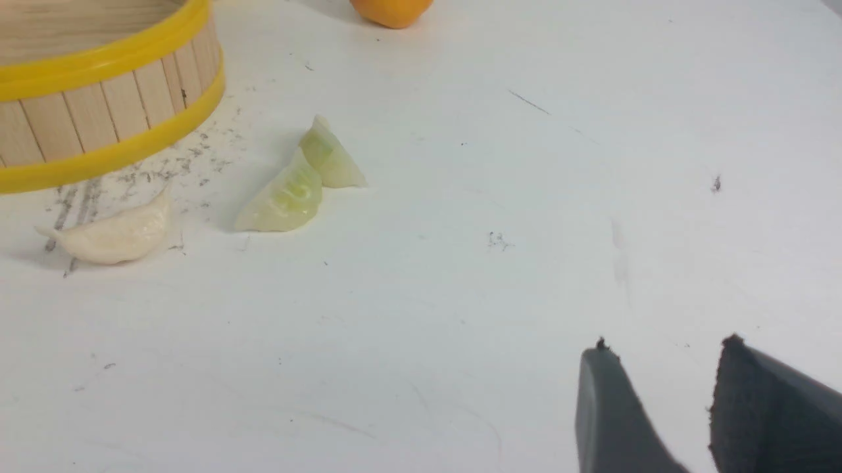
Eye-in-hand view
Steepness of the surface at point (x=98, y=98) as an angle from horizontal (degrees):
88
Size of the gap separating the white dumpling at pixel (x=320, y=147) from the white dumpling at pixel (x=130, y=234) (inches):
3
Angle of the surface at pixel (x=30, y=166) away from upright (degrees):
2
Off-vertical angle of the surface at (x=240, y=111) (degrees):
90
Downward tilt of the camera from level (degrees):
43
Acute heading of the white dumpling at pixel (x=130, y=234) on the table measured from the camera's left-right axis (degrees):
30
